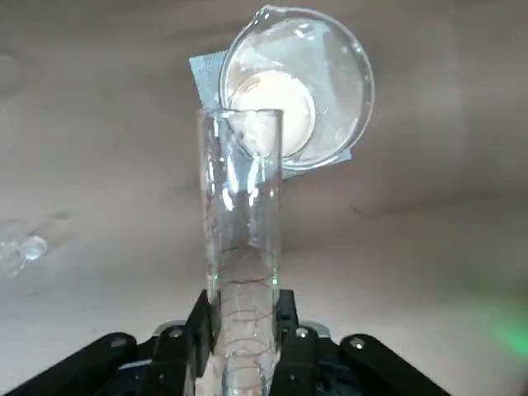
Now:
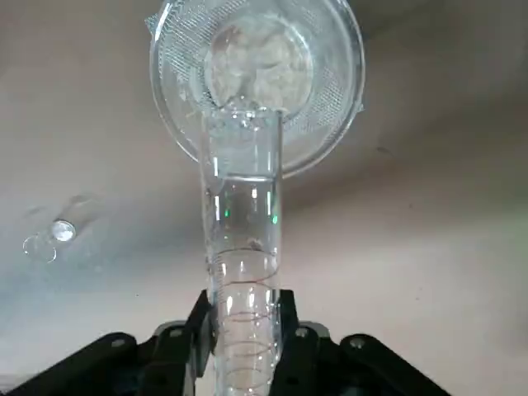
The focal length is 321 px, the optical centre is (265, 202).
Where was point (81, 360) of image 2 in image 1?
on the gripper
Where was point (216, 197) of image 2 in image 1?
moved
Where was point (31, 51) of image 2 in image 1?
[63, 74]
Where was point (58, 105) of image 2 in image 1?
[72, 123]
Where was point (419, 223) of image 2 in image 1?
[386, 286]
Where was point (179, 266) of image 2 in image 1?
[148, 302]
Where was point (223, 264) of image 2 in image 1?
moved
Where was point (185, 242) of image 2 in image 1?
[160, 277]
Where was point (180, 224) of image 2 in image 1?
[160, 257]
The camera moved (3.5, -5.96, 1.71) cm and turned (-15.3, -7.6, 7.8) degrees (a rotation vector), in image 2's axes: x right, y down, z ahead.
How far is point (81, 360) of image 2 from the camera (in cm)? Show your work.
In image 1: it moves with the camera, so can't triangulate
Depth ≈ 9.3 cm
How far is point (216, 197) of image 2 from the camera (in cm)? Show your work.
In image 1: it moved, so can't triangulate
Depth ≈ 12.2 cm
